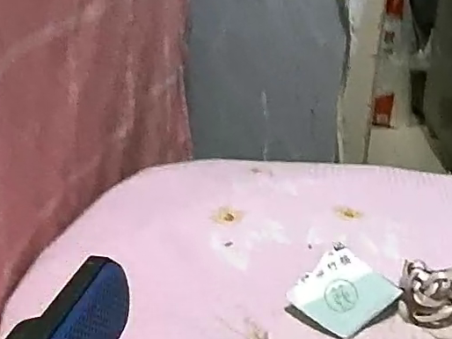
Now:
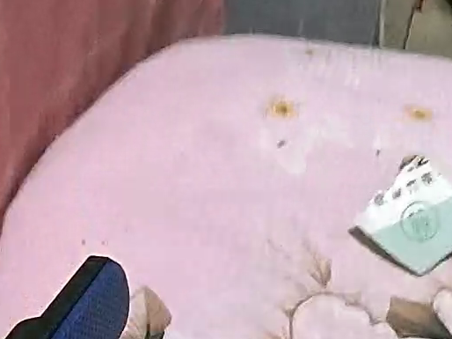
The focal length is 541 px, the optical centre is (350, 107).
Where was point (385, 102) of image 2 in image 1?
[319, 206]
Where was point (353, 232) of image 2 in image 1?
[287, 309]
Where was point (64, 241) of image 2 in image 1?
hidden
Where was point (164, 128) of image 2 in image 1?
[133, 236]
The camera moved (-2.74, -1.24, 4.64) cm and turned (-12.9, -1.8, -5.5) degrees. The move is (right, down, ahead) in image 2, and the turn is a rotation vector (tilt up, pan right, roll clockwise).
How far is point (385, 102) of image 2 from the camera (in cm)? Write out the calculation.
Same point in image 1: (319, 206)
Lens distortion: small
Corrected for the turn = (319, 206) rotated by (12.9, 1.8, 5.5) degrees = (333, 81)
Shift in x = 333 - 385 = -52 px
Pixels from centre = 333 - 350 = -17 px
Depth = (focal length * move right - pixels from centre * move ahead) / shift = (541 * (-2.74) - (-17) * 4.64) / (-52) = (-1482.34 - (-78.88)) / (-52) = -1403.46 / (-52) = 27.0 cm
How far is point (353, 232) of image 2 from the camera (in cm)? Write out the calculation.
Same point in image 1: (287, 309)
Lens distortion: too large to triangulate
Estimated depth: about 19.5 cm
